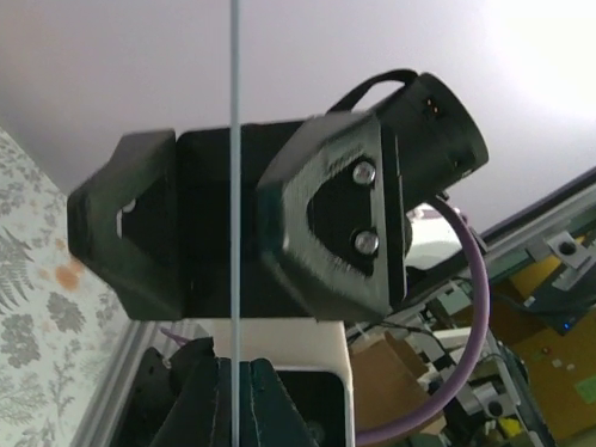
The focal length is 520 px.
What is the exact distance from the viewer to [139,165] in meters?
0.140

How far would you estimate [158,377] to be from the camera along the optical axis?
2.286 feet

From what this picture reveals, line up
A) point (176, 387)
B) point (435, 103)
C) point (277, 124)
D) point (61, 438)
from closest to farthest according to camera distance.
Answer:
point (277, 124), point (435, 103), point (61, 438), point (176, 387)

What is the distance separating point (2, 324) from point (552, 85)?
0.831 metres

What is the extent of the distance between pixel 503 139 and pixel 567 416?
430.5 cm

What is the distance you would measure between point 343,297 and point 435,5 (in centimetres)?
74.3

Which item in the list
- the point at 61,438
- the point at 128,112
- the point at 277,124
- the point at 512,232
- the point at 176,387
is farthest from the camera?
the point at 512,232

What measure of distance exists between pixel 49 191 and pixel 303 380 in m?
0.691

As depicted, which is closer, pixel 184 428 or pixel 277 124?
pixel 184 428

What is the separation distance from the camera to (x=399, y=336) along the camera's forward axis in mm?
1026

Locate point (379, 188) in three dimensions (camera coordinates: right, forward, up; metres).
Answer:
(0.026, 0.172, 0.012)

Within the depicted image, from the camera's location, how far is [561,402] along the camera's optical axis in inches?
175.80

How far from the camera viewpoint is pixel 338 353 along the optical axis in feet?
0.631

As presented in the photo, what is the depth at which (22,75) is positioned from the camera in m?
0.777

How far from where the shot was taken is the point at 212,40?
777 mm

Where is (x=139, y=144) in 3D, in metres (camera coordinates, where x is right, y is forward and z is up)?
(-0.050, 0.158, 0.025)

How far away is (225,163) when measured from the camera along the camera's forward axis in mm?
182

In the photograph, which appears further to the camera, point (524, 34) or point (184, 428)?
point (524, 34)

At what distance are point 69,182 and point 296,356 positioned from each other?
781mm

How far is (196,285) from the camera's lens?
0.592ft

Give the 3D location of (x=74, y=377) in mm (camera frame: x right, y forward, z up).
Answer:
(-267, 595, -184)

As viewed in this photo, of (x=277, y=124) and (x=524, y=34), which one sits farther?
(x=524, y=34)

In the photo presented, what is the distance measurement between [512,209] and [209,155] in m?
0.826
